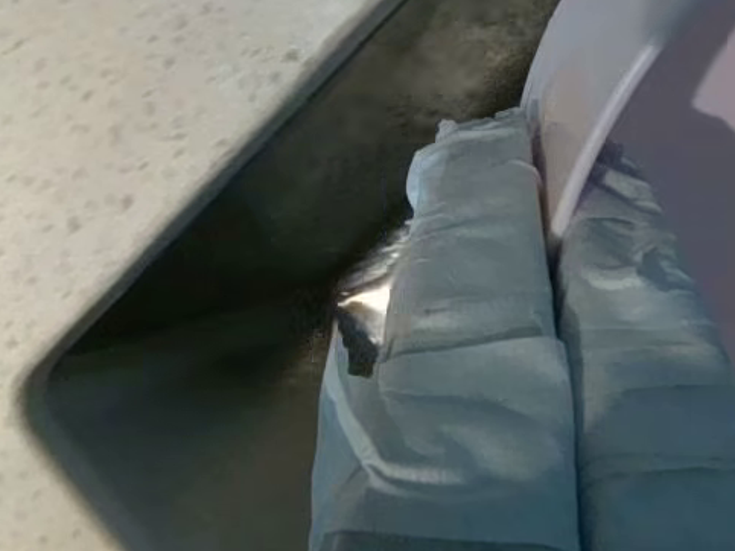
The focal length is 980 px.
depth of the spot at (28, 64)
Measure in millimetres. 298 mm.
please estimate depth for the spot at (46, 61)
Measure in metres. 0.297 m.
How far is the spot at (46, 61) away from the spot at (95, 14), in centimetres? 2.1 cm.
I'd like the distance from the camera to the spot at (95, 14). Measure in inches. 11.5 in.
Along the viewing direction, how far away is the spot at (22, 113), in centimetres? 30.1 cm.
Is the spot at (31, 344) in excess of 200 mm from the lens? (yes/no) Yes.
